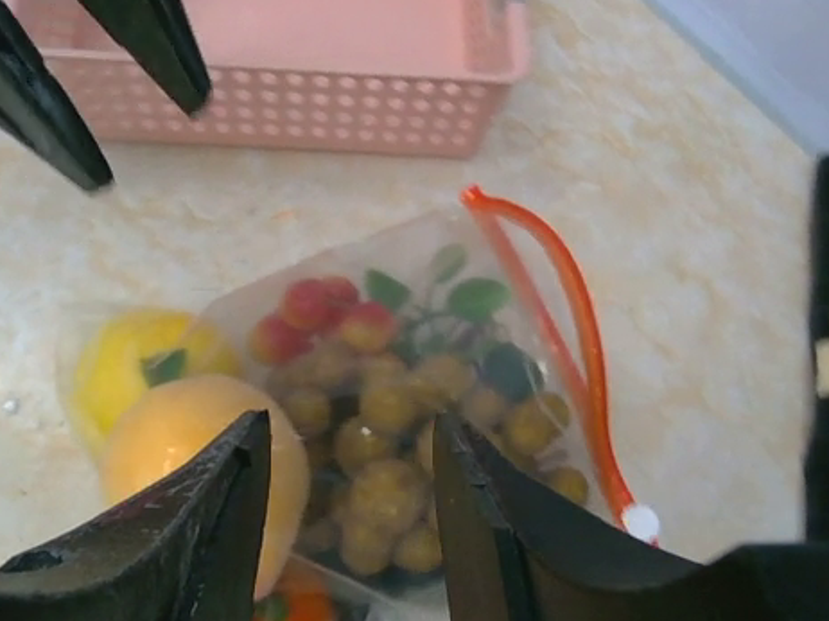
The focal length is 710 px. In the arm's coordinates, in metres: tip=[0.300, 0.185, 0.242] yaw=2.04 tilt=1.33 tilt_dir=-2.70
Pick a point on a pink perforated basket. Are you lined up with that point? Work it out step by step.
Pink perforated basket: pixel (357, 15)
Spot straight below the gripper: (316, 533)
Offset right in the picture: about 0.023 m
Offset up in the picture: about 0.381 m
Picture right, in the arm's axes = (cos(yaw), sin(yaw)) = (cos(2.04), sin(2.04)) = (-0.452, 0.892)
Picture up, in the arm's axes = (-sin(yaw), cos(yaw)) = (-0.892, -0.452)
Move = offset right * picture right + offset up * picture up = 0.023 * (-0.452, 0.892) + 0.381 * (-0.892, -0.452) = (-0.350, -0.152) m
Target = tip + move = (0.300, 0.185) + (-0.350, -0.152) = (-0.050, 0.033) m
Length of the move = sqrt((-0.350)^2 + (-0.152)^2) = 0.382 m
Lined up (within 0.02 m)? 0.382 >= 0.02, so no
